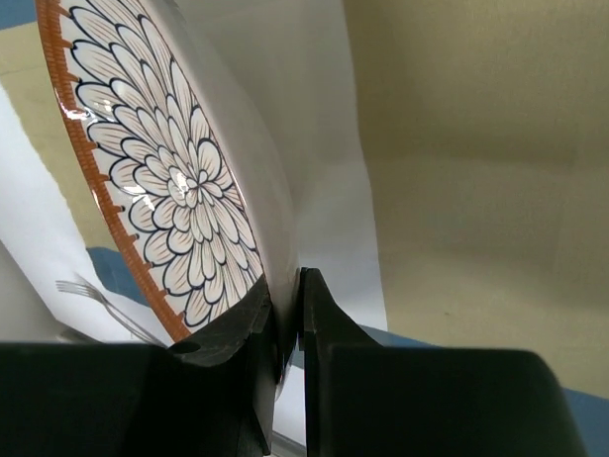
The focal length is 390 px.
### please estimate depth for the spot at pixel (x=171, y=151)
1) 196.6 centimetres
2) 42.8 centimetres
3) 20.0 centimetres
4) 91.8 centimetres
3) 20.0 centimetres

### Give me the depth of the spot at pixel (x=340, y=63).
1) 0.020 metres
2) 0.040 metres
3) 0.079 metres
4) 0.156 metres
4) 0.156 metres

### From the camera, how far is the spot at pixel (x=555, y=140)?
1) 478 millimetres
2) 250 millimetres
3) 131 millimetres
3) 131 millimetres

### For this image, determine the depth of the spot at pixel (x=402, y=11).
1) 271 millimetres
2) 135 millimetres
2) 135 millimetres

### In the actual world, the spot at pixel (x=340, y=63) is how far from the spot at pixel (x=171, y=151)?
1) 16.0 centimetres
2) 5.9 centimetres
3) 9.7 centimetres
3) 9.7 centimetres

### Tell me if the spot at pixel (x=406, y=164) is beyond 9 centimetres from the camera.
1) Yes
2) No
1) Yes

